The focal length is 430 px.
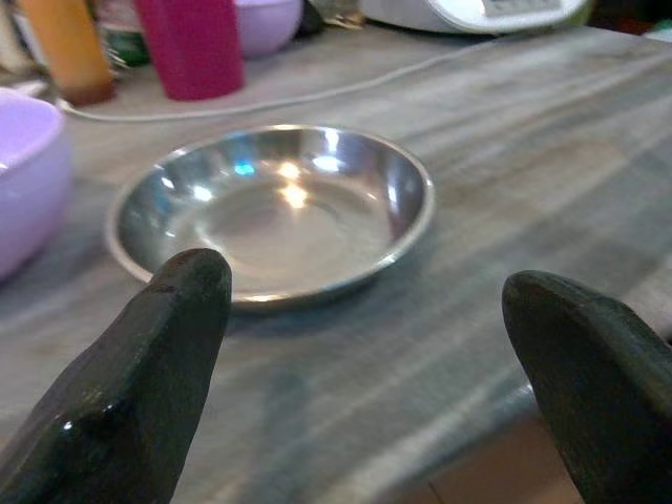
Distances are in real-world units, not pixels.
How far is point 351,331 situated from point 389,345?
0.056 ft

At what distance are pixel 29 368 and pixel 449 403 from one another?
168 mm

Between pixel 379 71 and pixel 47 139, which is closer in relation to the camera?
pixel 47 139

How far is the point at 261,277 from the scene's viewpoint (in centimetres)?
20.6

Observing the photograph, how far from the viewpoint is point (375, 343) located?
0.173m

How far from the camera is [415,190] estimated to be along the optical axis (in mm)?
218

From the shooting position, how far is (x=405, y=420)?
147mm

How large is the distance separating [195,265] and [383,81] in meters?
0.388

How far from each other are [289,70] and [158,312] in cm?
45.9

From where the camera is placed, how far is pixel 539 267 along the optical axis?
0.202 meters

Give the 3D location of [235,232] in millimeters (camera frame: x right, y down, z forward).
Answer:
(-56, -10, 234)

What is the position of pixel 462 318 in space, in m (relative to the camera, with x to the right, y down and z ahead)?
(0.053, 0.029, 0.181)

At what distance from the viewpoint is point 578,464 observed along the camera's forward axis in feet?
0.244

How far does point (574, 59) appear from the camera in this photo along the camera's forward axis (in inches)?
17.92

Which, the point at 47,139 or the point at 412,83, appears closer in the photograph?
the point at 47,139

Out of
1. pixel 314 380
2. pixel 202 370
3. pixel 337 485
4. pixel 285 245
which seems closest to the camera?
pixel 202 370

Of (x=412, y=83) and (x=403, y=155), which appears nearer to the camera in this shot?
(x=403, y=155)

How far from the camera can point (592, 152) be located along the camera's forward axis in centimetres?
28.8

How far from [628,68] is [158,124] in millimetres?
455

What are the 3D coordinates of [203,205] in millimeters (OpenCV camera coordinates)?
(-76, -25, 242)

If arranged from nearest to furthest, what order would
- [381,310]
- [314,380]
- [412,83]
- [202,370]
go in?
[202,370] < [314,380] < [381,310] < [412,83]

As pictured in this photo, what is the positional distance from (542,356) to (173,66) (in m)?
0.411

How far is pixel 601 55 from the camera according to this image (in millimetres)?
460
